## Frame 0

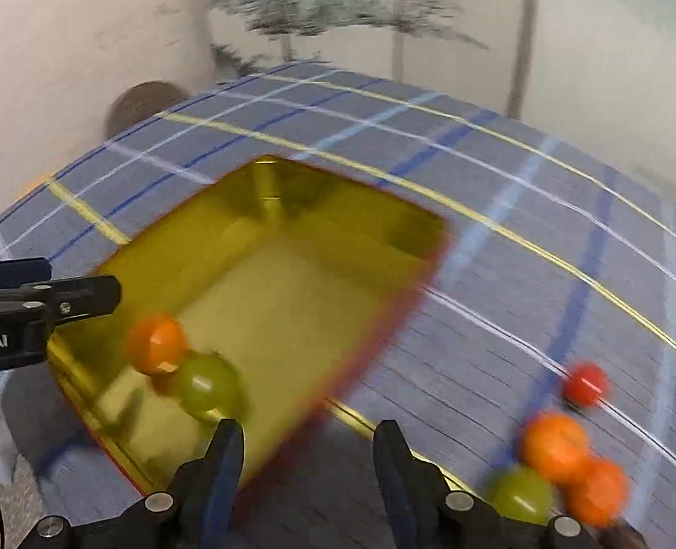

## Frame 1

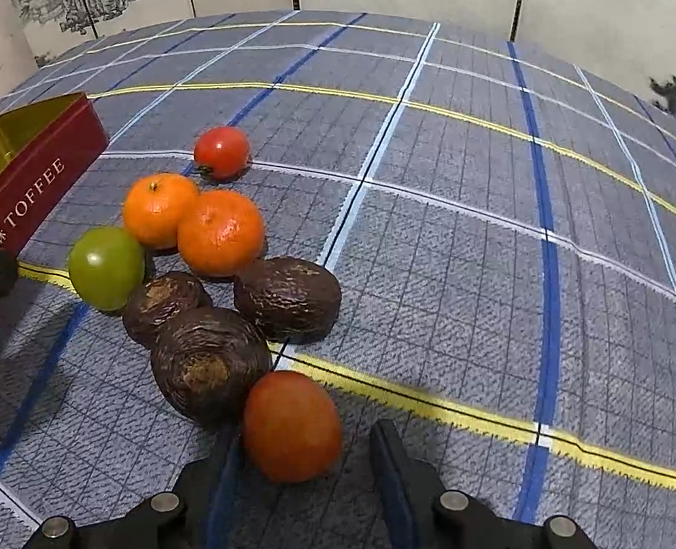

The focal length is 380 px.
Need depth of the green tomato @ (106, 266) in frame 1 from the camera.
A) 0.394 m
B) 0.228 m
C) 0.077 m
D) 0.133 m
D
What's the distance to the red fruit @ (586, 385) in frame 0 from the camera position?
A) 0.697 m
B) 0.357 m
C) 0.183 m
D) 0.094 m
C
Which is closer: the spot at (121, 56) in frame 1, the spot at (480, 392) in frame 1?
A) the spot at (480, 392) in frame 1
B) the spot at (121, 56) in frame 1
A
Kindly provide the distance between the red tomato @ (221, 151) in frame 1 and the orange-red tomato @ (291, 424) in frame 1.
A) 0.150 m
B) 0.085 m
A
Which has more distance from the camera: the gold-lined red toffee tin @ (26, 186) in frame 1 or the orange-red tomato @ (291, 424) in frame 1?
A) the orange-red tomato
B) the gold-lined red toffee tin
B
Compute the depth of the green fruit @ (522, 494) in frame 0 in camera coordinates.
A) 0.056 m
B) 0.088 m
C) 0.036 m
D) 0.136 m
D
